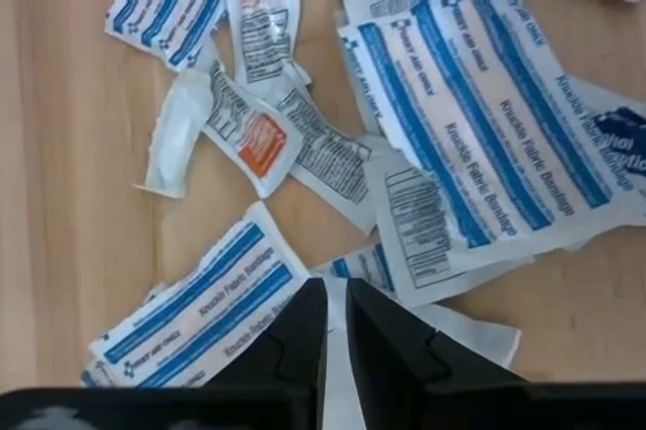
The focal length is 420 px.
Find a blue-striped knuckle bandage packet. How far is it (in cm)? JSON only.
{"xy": [488, 122], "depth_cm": 12.3}
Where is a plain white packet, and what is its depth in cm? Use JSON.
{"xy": [490, 339], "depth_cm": 13.2}
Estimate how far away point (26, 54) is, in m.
0.20
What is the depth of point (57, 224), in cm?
18.6
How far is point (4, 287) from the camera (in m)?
0.19
